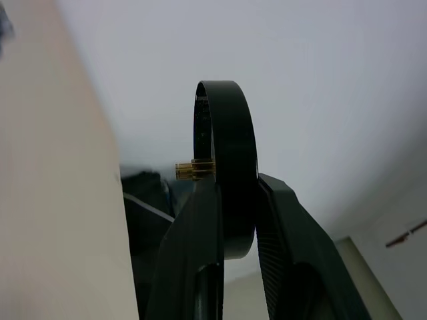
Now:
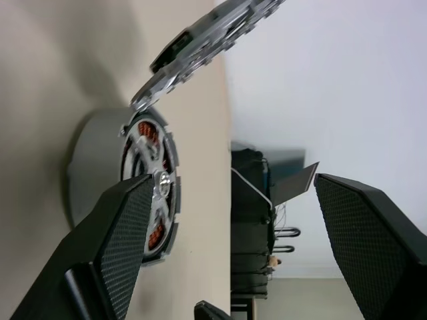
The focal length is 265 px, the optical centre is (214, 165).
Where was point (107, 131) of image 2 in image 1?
out of view
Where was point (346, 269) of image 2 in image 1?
on the gripper
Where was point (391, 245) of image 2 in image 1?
on the gripper
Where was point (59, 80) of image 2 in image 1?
out of view
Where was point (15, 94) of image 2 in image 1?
out of view
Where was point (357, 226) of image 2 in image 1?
on the gripper
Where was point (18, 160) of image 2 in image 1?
out of view
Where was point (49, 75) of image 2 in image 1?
out of view
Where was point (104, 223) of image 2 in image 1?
on the gripper
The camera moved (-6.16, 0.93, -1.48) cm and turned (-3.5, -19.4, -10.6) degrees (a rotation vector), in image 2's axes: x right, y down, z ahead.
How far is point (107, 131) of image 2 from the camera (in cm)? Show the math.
Match in image 1: out of view, so can't triangulate
Depth ≈ 12.6 cm
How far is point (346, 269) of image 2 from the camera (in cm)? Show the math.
Match in image 1: it moves with the camera, so can't triangulate
Depth ≈ 8.2 cm
